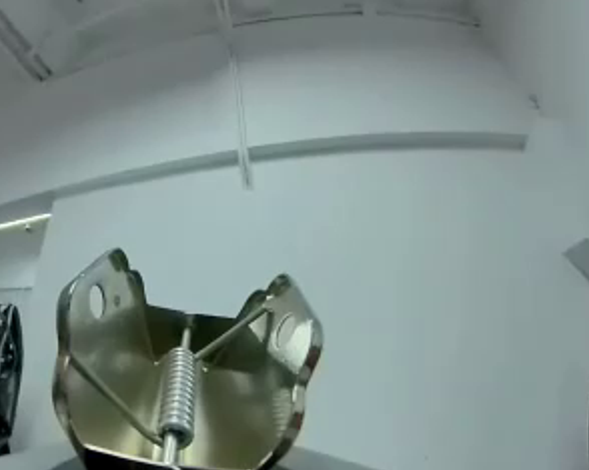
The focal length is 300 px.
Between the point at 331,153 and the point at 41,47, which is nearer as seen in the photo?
the point at 331,153

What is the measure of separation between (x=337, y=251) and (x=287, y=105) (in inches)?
27.01

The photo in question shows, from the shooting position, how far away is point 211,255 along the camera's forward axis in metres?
1.078

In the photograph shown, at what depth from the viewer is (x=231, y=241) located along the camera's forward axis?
110.4cm

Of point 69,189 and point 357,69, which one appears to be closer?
point 69,189

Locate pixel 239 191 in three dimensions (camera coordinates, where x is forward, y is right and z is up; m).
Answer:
(1.207, -0.211, 0.178)

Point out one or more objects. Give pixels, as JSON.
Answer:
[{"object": "coil spring", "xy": [183, 369]}]

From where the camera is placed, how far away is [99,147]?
1305 mm

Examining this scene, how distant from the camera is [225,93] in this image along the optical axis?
1408 millimetres

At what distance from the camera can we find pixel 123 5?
4.605ft

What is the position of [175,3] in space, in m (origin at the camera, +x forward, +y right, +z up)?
(1.651, -0.619, 1.529)

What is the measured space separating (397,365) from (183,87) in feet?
5.066

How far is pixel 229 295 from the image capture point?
1.010 metres

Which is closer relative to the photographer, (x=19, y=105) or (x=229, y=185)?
(x=229, y=185)

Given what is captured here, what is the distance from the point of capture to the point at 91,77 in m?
1.610

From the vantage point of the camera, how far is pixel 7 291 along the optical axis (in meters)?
2.461

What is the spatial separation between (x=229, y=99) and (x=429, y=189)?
93.1cm

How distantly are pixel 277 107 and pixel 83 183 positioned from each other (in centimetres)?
97.3
